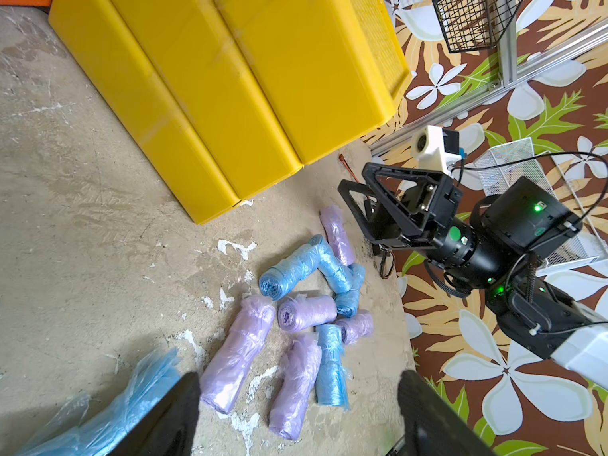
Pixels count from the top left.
Prompt: Sideways, where's the blue roll at (97, 418) compared to the fingertips in centimeters? No need to be exact.
Response: Left by 13 cm.

Prompt: Along the gripper's axis, how far is the blue roll at (97, 418) ahead of the jaws in centimeters? No need to be exact.
Response: ~4 cm.

